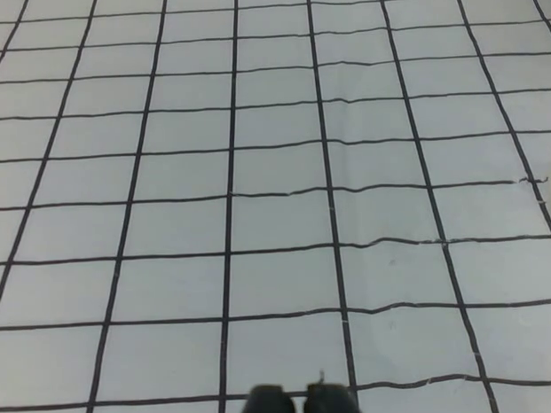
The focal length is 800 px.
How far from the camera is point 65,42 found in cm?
49.6

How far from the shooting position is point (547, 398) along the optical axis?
27.5cm

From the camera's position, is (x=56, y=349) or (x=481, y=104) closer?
(x=56, y=349)

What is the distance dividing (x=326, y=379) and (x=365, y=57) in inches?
9.46

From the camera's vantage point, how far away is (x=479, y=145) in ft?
1.301

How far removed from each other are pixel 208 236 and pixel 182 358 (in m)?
0.070

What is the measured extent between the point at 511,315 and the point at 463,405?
0.049 meters

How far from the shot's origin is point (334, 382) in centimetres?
28.4

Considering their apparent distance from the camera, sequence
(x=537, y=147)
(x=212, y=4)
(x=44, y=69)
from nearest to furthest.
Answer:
1. (x=537, y=147)
2. (x=44, y=69)
3. (x=212, y=4)

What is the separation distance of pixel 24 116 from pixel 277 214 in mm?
162

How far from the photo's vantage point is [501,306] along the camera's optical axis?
1.019 ft

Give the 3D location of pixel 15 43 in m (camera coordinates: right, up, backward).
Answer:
(-0.159, 0.099, -0.498)

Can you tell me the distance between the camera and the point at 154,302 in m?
0.320

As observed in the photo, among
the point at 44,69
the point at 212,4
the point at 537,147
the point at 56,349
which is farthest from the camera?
the point at 212,4

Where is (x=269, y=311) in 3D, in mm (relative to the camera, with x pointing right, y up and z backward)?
(-2, -41, -314)

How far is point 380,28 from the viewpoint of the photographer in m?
0.495

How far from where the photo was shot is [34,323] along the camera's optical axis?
12.36 inches

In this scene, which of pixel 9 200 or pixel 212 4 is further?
pixel 212 4

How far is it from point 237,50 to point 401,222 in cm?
18.2

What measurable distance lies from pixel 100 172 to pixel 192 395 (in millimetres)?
148

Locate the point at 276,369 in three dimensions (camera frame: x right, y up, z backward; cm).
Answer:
(0.0, -6.0, -29.0)

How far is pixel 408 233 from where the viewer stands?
34.7 cm

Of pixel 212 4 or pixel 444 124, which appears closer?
pixel 444 124
